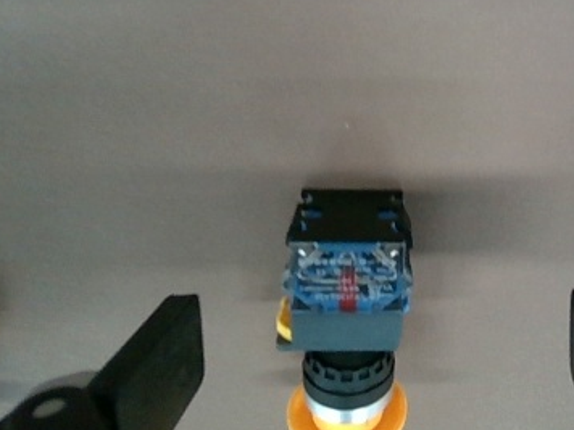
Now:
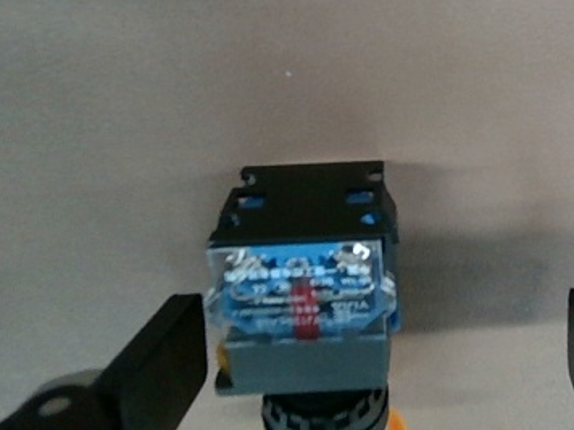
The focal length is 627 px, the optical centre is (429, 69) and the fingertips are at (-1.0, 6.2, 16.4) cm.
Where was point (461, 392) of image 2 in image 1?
[445, 371]
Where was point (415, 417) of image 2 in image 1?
[409, 390]
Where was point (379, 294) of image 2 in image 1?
[400, 281]
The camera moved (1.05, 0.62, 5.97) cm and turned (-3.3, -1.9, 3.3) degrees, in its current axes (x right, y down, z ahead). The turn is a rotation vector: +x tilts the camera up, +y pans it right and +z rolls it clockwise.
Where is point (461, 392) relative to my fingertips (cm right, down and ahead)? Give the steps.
In image 1: (445, 371)
Lens distortion: small
Corrected for the turn = (445, 371) rotated by (3.3, 1.9, -3.3) degrees = (481, 326)
Parallax in y = 326 − 392 = -66 px
Pixels from centre = 326 − 69 = 257 px
Depth = (focal length × move down − pixels from centre × move ahead) ÷ parallax = (627 × 0.62 − 257 × 5.97) ÷ (-66) = (388.74 − 1534.29) ÷ (-66) = -1145.55 ÷ (-66) = 17.4 cm
Right of the camera = (x − centre x) × depth ÷ focal length = (461 − 429) × 17.4 ÷ 627 = 0.9 cm
Down from the camera = (y − centre y) × depth ÷ focal length = (392 − 69) × 17.4 ÷ 627 = 9.0 cm
From the fingertips = (right, down, depth) − fingertips = (0.9, 9.0, 17.4) − (-1.0, 6.2, 16.4) = (1.9, 2.8, 1.0) cm
Between the fingers? no
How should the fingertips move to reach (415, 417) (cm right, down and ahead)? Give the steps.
In image 1: (409, 390)
Lens distortion: small
Corrected for the turn = (409, 390) rotated by (3.3, 1.9, -3.3) degrees = (447, 346)
Parallax in y = 346 − 417 = -71 px
Pixels from centre = 346 − 69 = 277 px
Depth = (focal length × move down − pixels from centre × move ahead) ÷ parallax = (627 × 0.62 − 277 × 5.97) ÷ (-71) = (388.74 − 1653.69) ÷ (-71) = -1264.95 ÷ (-71) = 17.8 cm
Right of the camera = (x − centre x) × depth ÷ focal length = (415 − 429) × 17.8 ÷ 627 = -0.4 cm
Down from the camera = (y − centre y) × depth ÷ focal length = (417 − 69) × 17.8 ÷ 627 = 9.9 cm
From the fingertips = (right, down, depth) − fingertips = (-0.4, 9.9, 17.8) − (-1.0, 6.2, 16.4) = (0.6, 3.7, 1.4) cm
Between the fingers? no
